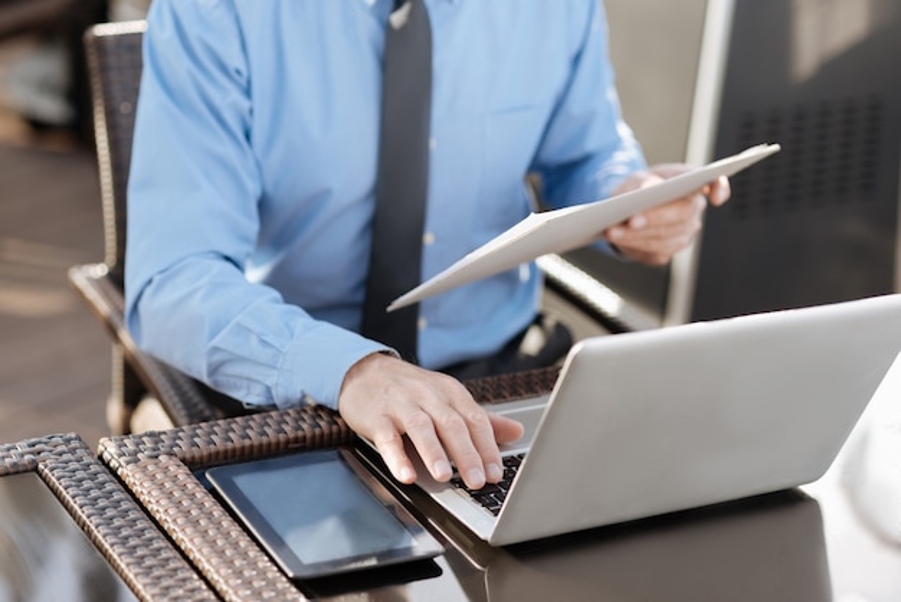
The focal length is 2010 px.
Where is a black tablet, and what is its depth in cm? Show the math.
Pixel: (321, 513)
Edges: (206, 475), (442, 550)
Size in pixels = √((442 - 206)² + (550 - 475)²) = 248 px
Actual size ≈ 18.3 cm
Depth = focal length · actual size / size in pixels = 2010 · 18.3 / 248 = 148.3 cm
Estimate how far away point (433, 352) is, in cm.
215.0
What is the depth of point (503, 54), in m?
2.12
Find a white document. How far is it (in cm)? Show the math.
Pixel: (574, 225)
Edges: (387, 308), (776, 144)
Size in pixels = √((776 - 387)² + (308 - 144)²) = 422 px
Actual size ≈ 35.2 cm
Depth = focal length · actual size / size in pixels = 2010 · 35.2 / 422 = 167.7 cm
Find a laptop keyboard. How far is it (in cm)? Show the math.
Pixel: (492, 488)
Edges: (472, 499), (524, 457)
Size in pixels = √((524 - 472)² + (499 - 457)²) = 67 px
Actual size ≈ 5.0 cm
Depth = focal length · actual size / size in pixels = 2010 · 5.0 / 67 = 150.0 cm
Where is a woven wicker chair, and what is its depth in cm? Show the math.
Pixel: (108, 272)
Edges: (104, 208), (626, 329)
Size in pixels = √((626 - 104)² + (329 - 208)²) = 536 px
Actual size ≈ 56.6 cm
Depth = focal length · actual size / size in pixels = 2010 · 56.6 / 536 = 212.2 cm
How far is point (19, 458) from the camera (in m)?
1.55
